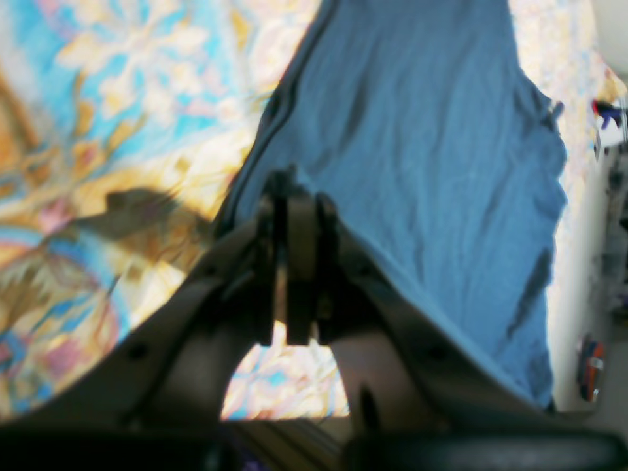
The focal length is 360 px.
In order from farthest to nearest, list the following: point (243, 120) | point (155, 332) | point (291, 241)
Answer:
point (243, 120) > point (291, 241) > point (155, 332)

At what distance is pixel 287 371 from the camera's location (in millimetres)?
228

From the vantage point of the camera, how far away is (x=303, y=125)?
215 millimetres

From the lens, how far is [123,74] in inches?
5.62

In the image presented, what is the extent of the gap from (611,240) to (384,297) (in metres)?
1.612

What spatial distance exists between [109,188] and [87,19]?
0.065 metres

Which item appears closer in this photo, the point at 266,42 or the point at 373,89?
the point at 266,42

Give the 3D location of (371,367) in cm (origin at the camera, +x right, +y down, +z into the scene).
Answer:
(1.2, 2.8, 7.6)

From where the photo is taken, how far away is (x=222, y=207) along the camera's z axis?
18.0 cm

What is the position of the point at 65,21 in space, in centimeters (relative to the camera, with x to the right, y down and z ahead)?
(-9.2, -8.0, 12.7)

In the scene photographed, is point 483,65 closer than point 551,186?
Yes

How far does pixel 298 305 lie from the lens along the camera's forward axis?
9.9cm

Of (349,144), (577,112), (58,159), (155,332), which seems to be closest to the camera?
(155,332)

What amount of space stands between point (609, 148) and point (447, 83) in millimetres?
1067

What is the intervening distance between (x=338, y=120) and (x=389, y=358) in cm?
19.8

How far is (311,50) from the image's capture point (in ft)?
0.700

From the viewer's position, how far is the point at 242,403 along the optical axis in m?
0.202

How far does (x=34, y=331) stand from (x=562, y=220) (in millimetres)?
892

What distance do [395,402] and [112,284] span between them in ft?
0.423

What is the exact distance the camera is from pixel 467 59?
0.366 m

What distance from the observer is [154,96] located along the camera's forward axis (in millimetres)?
152

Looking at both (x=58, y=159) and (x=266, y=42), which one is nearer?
(x=58, y=159)

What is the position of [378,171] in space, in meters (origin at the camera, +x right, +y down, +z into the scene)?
(0.048, -0.048, 0.269)
